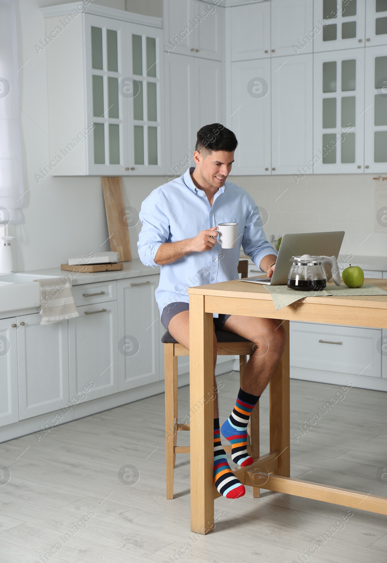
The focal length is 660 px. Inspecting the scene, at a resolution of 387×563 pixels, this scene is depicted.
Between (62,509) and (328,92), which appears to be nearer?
(62,509)

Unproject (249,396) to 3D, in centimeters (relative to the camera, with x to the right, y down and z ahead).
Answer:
(22, 44, 253)

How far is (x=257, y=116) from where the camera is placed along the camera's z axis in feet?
16.7

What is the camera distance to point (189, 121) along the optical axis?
4887 millimetres

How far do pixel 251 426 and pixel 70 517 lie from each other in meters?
0.86

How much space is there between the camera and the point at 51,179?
4293 millimetres

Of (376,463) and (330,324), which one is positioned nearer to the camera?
(376,463)

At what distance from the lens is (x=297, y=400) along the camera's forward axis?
13.9 ft

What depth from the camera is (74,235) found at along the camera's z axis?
450 centimetres

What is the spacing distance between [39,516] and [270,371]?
3.60 ft

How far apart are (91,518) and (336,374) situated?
2.49m

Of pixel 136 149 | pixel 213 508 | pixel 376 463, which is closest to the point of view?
pixel 213 508

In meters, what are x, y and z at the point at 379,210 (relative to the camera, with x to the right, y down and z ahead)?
(1.37, -0.52, 4.87)

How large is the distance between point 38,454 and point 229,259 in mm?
1444

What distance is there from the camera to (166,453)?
2.80 m

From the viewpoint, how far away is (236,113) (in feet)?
17.0

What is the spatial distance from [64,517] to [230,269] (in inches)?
48.5

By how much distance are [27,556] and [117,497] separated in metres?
0.55

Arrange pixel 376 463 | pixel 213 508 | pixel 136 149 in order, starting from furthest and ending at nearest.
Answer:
pixel 136 149
pixel 376 463
pixel 213 508

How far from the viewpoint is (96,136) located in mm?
4148

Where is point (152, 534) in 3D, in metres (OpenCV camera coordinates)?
(-0.15, 0.95, 2.48)

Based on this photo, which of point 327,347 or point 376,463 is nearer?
point 376,463

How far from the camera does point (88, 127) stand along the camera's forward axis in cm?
408
